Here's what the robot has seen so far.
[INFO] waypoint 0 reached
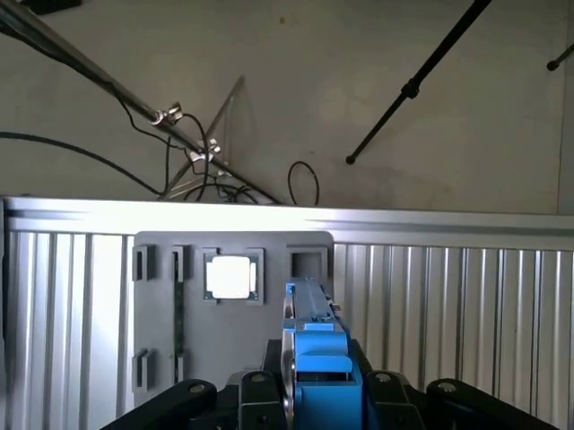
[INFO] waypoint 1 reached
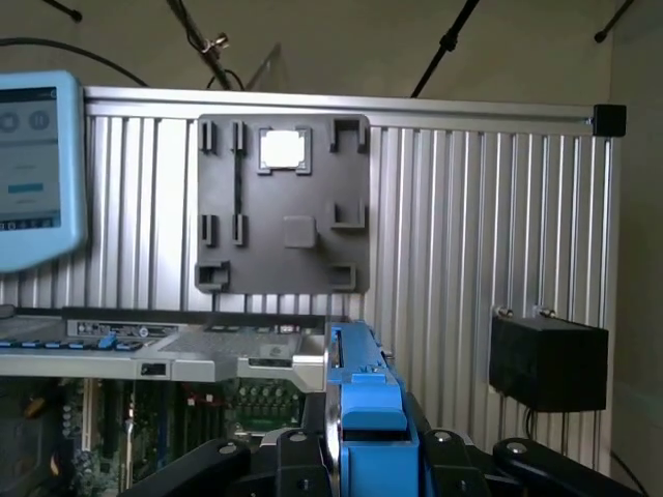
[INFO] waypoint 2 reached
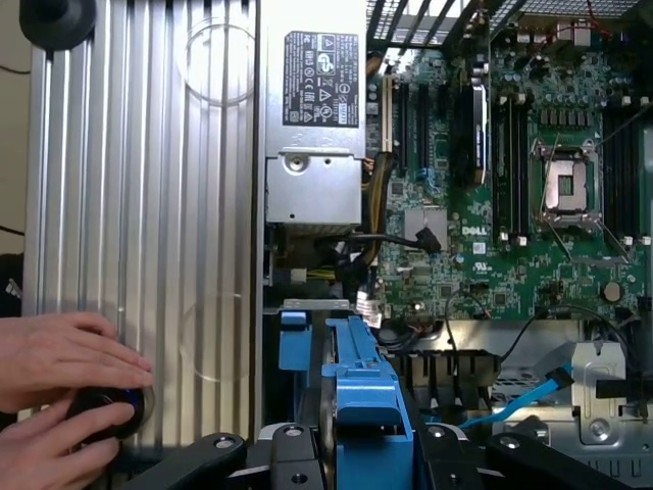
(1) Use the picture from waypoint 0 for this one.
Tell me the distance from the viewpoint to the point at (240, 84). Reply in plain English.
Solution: About 1.23 m from the camera.
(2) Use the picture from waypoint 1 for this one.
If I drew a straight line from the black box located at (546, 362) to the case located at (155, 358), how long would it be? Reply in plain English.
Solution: It's about 0.37 m.
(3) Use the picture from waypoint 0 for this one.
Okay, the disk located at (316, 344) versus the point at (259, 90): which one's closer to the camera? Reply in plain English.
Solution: That's the disk located at (316, 344).
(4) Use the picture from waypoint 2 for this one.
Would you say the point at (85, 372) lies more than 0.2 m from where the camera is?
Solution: yes
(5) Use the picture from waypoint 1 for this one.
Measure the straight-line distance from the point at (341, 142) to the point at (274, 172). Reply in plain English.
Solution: Approximately 0.09 m.
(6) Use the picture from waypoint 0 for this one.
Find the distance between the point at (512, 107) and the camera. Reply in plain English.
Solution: It's 1.21 m away.
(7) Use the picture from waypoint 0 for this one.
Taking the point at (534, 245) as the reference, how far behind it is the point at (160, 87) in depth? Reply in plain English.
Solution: Looks like 0.85 m.
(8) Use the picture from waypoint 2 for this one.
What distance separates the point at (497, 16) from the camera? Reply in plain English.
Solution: The point at (497, 16) sits about 0.37 m away.
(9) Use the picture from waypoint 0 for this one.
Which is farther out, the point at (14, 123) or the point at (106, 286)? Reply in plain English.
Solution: The point at (14, 123) is further.
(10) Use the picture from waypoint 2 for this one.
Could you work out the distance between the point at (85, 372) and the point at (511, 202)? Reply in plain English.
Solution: ~0.43 m
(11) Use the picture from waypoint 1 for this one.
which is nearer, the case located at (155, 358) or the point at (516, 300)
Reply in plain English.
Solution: Closer: the case located at (155, 358)
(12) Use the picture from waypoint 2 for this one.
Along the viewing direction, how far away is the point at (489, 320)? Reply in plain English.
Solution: Roughly 0.42 m.
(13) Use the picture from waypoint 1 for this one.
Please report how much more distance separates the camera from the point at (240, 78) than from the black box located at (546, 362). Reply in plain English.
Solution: by 0.93 m
